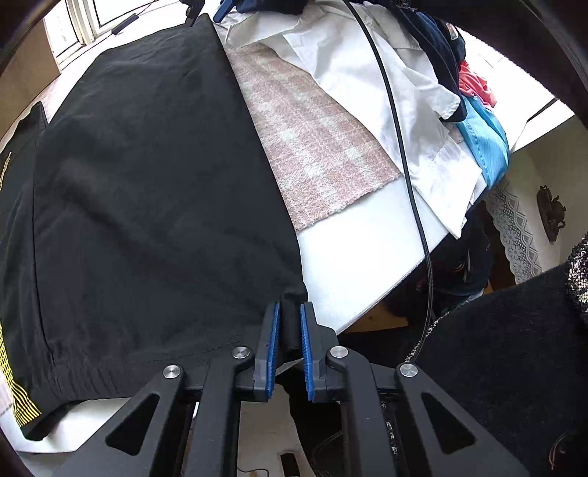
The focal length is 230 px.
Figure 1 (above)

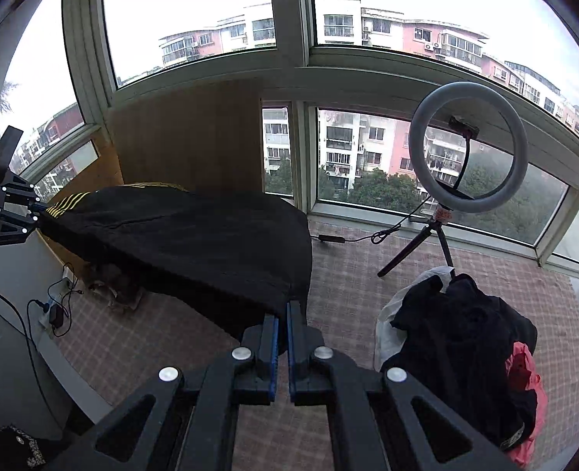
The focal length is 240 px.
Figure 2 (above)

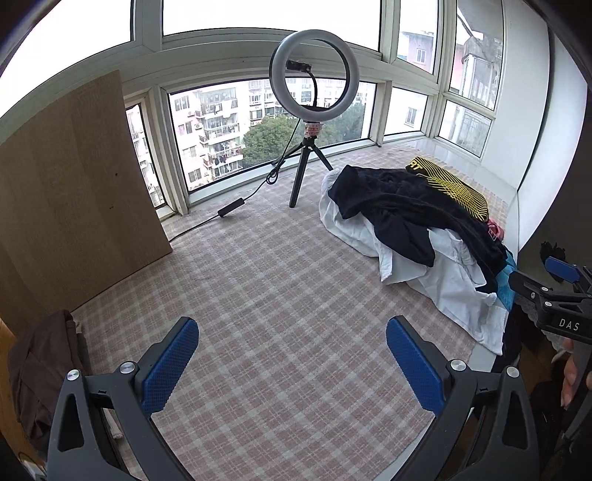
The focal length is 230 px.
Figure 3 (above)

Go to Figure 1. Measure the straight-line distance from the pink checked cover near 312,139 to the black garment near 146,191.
Measured point to point, the pink checked cover near 312,139 and the black garment near 146,191 are 12.4 cm apart.
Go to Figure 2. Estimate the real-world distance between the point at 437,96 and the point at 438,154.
Measured point to point, the point at 437,96 and the point at 438,154 are 24.3 cm apart.
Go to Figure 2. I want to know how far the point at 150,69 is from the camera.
Seen from the camera, the point at 150,69 lies at a depth of 51.3 cm.
